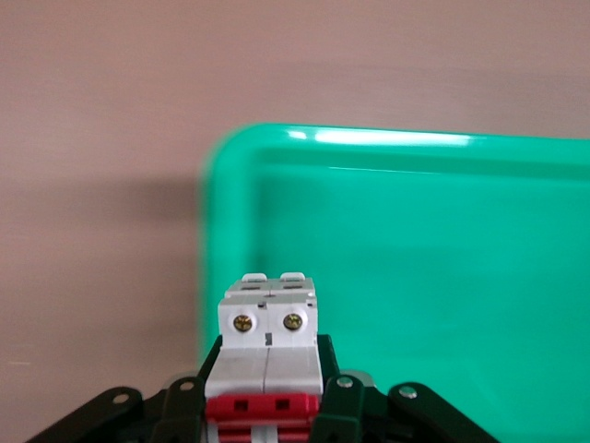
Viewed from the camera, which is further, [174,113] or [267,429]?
[174,113]

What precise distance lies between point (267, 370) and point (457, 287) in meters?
0.18

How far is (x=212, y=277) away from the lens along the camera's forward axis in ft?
0.75

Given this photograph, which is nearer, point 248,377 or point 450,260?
point 248,377

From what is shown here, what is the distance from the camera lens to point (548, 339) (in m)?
0.26

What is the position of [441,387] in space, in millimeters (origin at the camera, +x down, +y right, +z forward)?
(123, 108, 265)

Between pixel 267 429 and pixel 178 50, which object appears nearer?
pixel 267 429

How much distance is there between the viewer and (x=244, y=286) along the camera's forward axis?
6.16 inches

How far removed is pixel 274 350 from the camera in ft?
0.43

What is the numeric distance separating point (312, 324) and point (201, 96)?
16.7 centimetres

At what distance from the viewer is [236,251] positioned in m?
0.23

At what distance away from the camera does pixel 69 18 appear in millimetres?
222

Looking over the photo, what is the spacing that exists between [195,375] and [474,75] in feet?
0.76

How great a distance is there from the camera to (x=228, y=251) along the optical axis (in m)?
0.23

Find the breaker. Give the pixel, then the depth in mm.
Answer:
(268, 354), 128 mm

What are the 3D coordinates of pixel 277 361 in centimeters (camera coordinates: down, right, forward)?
(4.8, -0.7, 12.5)

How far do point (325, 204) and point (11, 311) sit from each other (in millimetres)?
242

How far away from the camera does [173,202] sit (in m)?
0.24
